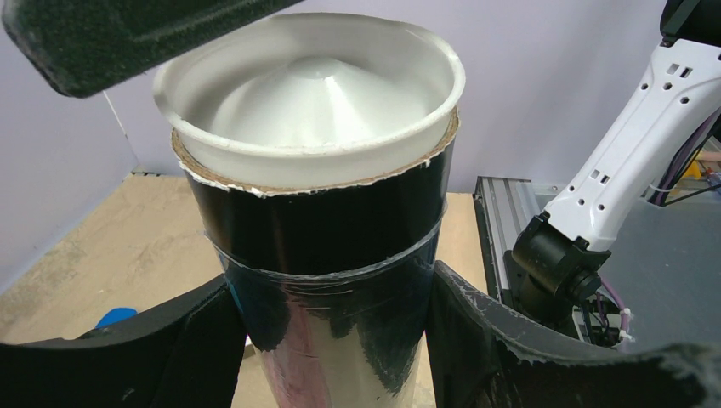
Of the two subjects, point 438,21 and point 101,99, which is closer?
point 438,21

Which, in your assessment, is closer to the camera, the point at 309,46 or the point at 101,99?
the point at 309,46

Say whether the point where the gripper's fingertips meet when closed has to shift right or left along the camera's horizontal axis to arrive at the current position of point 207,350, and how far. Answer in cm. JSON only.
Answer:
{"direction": "left", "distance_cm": 2.4}

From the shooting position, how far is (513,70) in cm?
57.5

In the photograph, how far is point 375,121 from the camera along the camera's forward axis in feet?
0.276

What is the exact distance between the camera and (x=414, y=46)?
92mm

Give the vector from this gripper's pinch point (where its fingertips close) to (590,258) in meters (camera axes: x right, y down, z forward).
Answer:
(0.235, 0.027, 0.218)

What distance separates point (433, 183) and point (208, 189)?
0.146 ft

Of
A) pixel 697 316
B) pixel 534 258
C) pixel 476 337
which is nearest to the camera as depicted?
pixel 476 337

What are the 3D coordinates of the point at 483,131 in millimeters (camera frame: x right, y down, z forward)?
(209, -136, 649)

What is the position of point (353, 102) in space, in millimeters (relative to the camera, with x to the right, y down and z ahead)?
(-3, -25, 86)

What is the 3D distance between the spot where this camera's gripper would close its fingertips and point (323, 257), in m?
0.075

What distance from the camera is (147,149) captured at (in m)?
0.779

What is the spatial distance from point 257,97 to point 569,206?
0.368 meters

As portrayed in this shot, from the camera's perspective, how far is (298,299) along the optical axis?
0.084m

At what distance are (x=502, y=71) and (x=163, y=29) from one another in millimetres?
609

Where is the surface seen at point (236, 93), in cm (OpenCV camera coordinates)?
(-3.3, -2.9, 9.2)

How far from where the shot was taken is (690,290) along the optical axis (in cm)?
49.9

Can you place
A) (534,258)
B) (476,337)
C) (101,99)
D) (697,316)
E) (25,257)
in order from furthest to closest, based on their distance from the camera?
(101,99) > (25,257) > (697,316) > (534,258) > (476,337)

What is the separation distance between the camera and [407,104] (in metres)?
0.091

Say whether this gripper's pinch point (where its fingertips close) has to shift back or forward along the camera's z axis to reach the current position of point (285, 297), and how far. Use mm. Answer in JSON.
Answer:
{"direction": "back", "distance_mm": 64}

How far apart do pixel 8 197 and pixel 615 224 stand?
2.643 ft

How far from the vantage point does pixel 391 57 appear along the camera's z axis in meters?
0.097

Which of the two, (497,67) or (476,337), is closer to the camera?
(476,337)

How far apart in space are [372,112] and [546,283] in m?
0.376

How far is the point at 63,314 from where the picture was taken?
0.498 m

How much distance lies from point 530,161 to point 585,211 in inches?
13.38
